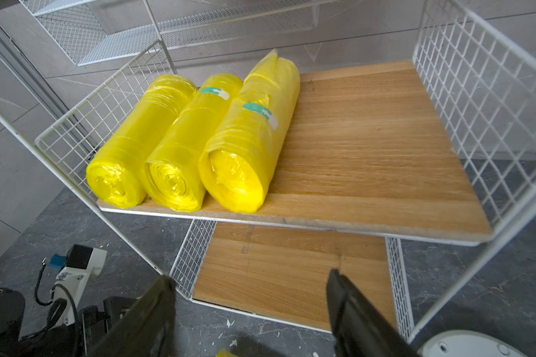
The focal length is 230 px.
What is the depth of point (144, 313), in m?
0.071
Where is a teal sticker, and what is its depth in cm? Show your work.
Position in the image: (252, 107)
Endpoints: (248, 102), (278, 124)
Size in the image = √((278 − 248)² + (124 − 102)²) = 37 px
Physical size ≈ 2.7 cm
Depth = focal length × physical size ÷ size in the image = 230 × 2.7 ÷ 37 = 16.8 cm
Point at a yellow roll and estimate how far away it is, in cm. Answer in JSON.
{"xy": [112, 171], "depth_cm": 17.2}
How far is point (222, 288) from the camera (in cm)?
37.1
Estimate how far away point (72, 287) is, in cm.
29.1
